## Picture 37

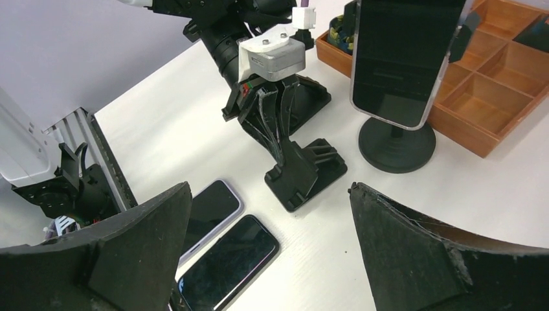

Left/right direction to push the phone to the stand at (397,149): right.
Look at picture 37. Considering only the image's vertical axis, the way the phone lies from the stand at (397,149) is down.
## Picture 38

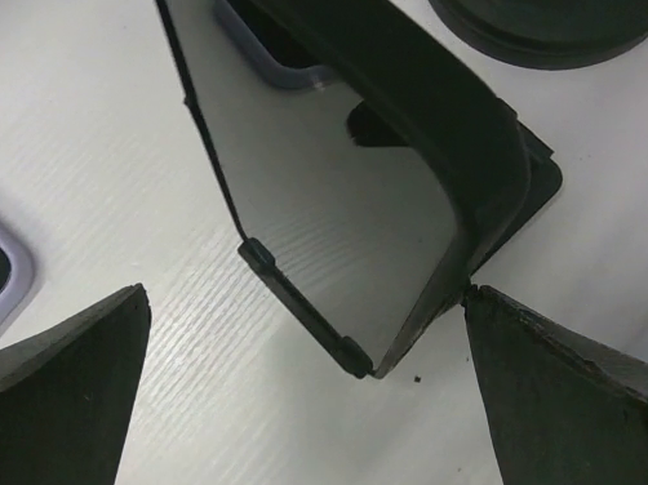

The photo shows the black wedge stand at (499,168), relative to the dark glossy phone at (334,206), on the right.
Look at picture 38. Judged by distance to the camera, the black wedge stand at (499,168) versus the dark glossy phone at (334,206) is closer.
